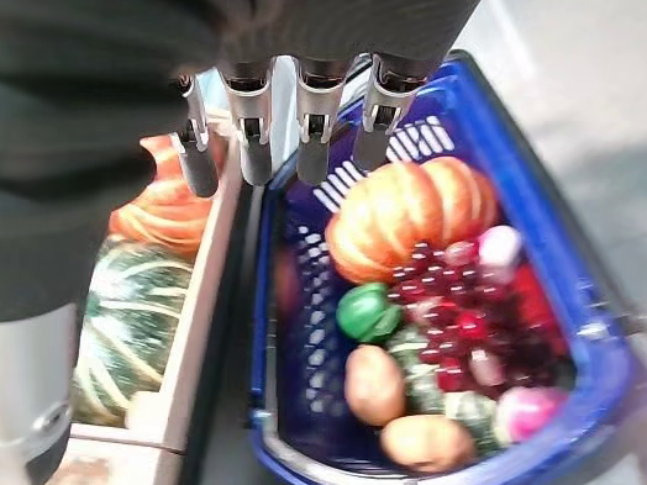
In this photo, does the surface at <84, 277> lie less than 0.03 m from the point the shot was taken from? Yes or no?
no
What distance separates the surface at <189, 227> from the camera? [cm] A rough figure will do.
~49 cm
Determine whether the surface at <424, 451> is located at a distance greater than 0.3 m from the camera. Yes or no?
yes
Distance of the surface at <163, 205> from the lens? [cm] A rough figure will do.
~47 cm
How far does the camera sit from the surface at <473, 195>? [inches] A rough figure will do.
~20 in
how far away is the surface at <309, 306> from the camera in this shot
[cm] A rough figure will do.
~52 cm
